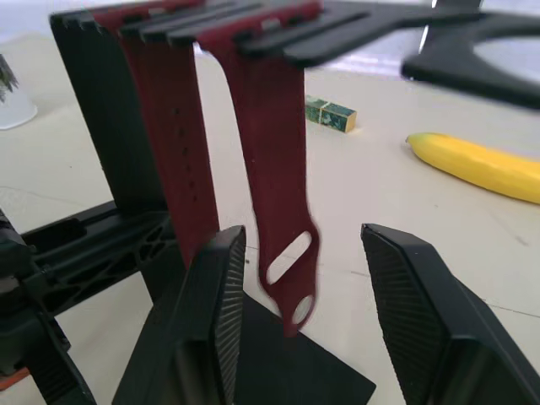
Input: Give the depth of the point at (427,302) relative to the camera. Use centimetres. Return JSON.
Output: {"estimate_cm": 6.1}
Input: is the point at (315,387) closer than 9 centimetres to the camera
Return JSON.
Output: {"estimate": false}
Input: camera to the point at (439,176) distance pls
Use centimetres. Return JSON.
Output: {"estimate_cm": 32.3}
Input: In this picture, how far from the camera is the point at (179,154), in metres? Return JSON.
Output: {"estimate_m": 0.097}
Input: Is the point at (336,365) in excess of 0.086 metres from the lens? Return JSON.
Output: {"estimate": true}
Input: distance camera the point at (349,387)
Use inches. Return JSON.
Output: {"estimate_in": 6.9}
